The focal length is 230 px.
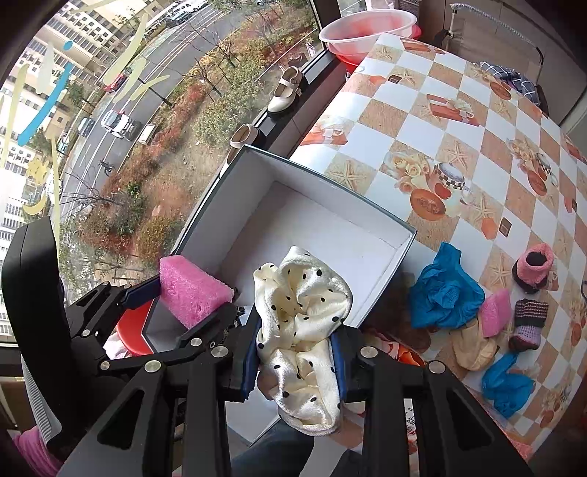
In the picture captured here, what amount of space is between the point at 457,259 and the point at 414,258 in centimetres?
6.2

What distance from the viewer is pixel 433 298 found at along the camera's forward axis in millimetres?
201

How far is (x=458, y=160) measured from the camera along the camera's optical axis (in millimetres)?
254

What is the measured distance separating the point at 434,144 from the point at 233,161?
0.943ft

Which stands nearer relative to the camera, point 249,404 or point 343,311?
point 343,311

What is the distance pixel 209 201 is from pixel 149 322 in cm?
18.1

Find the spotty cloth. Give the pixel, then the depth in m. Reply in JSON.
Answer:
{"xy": [301, 305], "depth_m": 0.101}

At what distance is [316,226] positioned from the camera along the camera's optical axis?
0.30 m

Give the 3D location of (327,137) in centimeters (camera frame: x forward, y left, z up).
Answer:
(31.6, -4.9, 17.6)

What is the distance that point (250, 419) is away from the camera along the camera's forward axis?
0.736 feet

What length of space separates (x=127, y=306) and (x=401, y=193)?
0.33 meters

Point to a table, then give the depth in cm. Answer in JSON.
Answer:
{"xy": [459, 121], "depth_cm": 25.5}

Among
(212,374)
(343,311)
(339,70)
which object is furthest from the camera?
(339,70)

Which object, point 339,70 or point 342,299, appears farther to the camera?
point 339,70

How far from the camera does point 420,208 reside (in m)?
0.27

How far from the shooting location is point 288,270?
107 mm

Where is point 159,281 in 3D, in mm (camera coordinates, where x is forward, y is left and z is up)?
(174, 121, -27)

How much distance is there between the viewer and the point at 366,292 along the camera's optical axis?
0.876ft

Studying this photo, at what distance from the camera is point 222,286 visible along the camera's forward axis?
0.16 metres
